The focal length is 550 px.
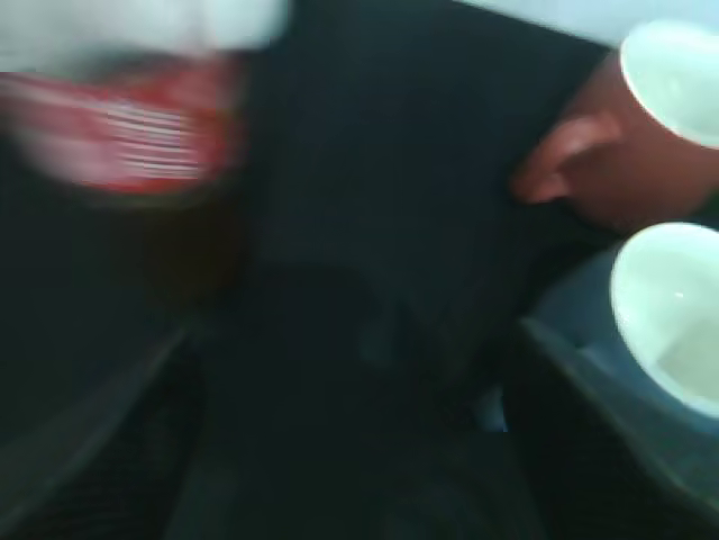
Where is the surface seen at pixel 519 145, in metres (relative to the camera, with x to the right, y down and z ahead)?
(0.094, -0.062, 0.328)

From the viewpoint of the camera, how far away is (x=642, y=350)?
210 mm

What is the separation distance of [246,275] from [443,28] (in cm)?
21.7

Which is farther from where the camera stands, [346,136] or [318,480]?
[346,136]

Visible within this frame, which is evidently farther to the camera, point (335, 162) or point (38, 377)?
point (335, 162)

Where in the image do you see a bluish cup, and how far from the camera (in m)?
(674,314), 0.216 m

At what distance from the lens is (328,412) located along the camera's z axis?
0.254 metres

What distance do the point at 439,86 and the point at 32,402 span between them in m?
0.274

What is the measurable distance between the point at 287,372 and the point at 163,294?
0.071 m

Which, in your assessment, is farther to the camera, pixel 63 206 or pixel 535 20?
pixel 535 20

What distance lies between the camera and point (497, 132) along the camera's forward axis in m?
0.331

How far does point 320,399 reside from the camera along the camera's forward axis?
255mm

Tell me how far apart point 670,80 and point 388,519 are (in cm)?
27.2

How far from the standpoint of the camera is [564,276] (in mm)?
290

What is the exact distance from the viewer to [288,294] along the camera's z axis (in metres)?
0.274

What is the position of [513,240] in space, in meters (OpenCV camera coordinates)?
(0.083, -0.005, 0.301)

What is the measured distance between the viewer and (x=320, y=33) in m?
0.354

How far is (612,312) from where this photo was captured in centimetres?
22.1
